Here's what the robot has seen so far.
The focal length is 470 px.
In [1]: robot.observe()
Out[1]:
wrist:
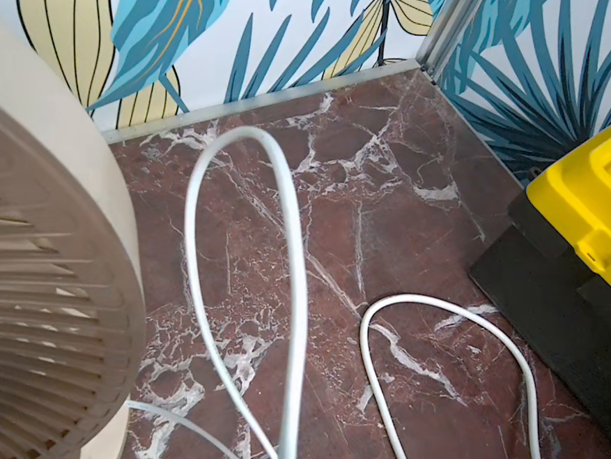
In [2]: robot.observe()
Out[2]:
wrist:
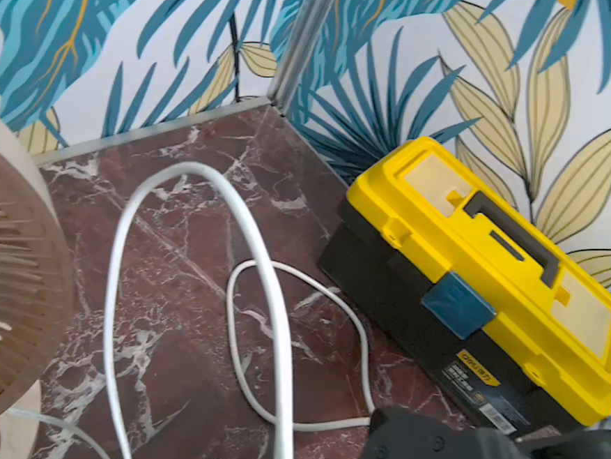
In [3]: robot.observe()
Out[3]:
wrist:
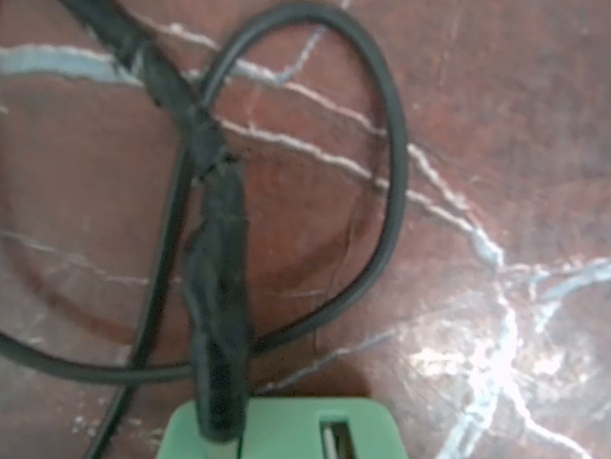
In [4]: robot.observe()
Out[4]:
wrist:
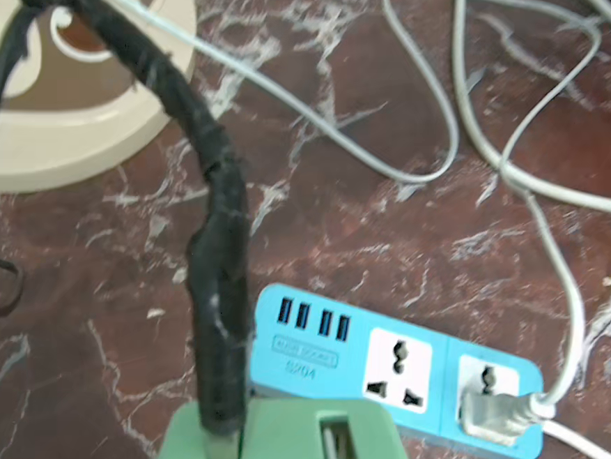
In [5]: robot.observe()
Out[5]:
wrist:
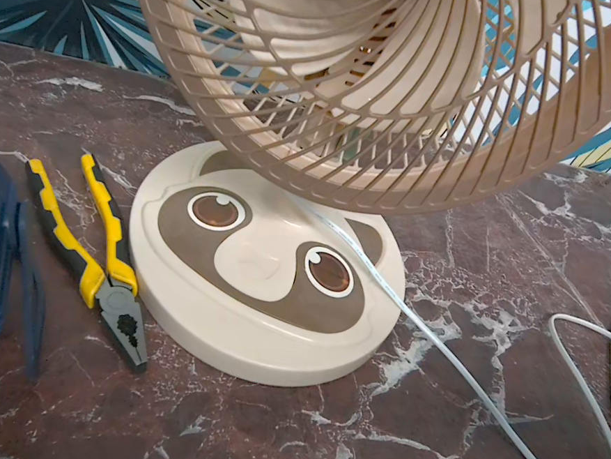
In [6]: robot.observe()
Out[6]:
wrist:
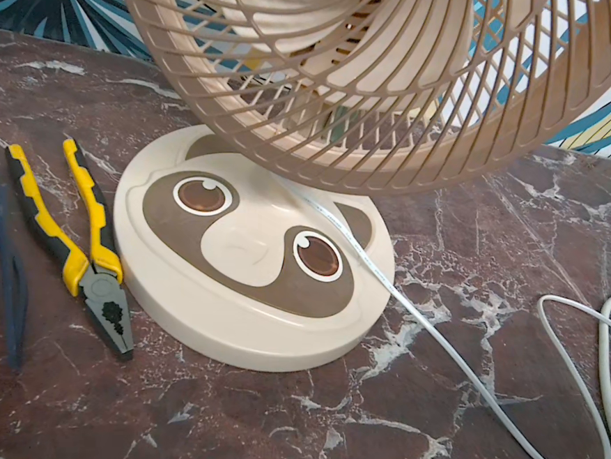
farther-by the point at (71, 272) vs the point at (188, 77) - 61 mm.
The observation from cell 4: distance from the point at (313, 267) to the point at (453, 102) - 169 mm.
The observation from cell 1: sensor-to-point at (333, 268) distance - 496 mm.
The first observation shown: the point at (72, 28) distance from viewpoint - 426 mm.
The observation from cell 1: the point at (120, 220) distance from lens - 149 mm.
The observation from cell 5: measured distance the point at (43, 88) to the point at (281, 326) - 304 mm.
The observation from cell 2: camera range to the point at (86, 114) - 625 mm.
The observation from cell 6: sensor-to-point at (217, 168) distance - 364 mm.
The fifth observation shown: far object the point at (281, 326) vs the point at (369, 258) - The point at (369, 258).
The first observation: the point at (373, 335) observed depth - 467 mm.
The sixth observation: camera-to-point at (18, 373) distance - 245 mm.
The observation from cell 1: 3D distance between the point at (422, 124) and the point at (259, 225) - 299 mm.
